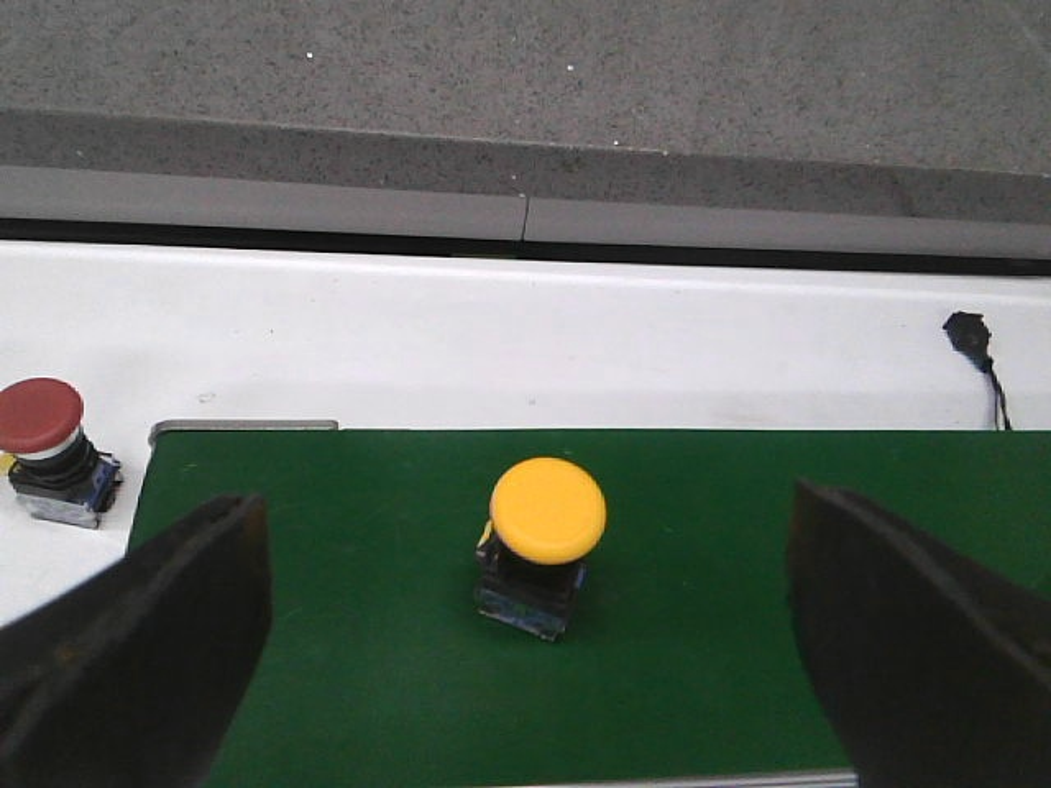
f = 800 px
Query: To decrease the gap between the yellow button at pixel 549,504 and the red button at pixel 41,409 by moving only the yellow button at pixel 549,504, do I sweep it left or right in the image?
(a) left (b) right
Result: (a)
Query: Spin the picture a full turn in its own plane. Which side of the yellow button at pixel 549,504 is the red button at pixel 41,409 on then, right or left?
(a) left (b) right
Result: (a)
